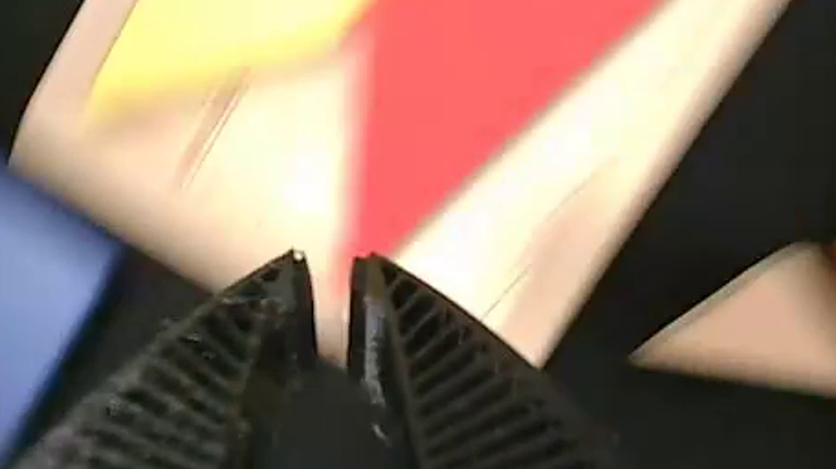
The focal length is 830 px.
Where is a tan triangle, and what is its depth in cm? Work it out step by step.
Position in the image: (761, 323)
Opposite edges: (747, 384), (767, 259)
Apparent size = sqrt((767 - 747)**2 + (384 - 259)**2) = 127 px
True size ~ 2.8 cm
Distance from the camera = focal length * true size / apparent size = 830 * 2.8 / 127 = 18.3 cm
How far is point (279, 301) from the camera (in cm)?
11.6
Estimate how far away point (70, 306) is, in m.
0.179
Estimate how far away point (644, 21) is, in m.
0.175
